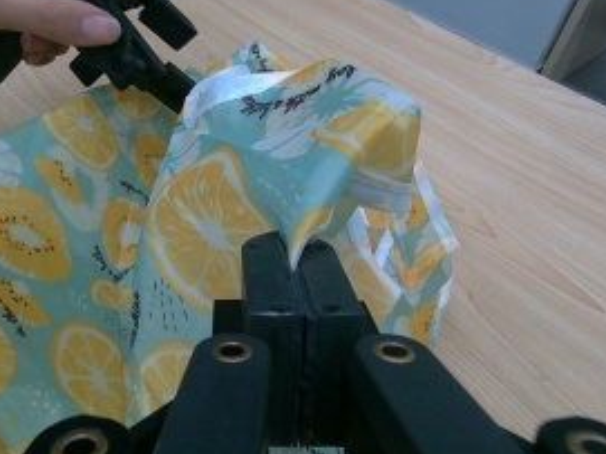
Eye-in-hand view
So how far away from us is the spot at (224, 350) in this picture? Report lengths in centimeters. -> About 7.2 cm from the camera.
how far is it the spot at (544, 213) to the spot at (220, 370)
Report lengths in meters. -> Around 0.329 m, point to point.
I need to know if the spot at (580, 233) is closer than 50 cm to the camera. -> yes
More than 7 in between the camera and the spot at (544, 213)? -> yes
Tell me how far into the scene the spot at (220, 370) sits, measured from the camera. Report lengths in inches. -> The camera is 2.6 in from the spot at (220, 370).
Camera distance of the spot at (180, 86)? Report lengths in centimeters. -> I'd say 25.7 cm.
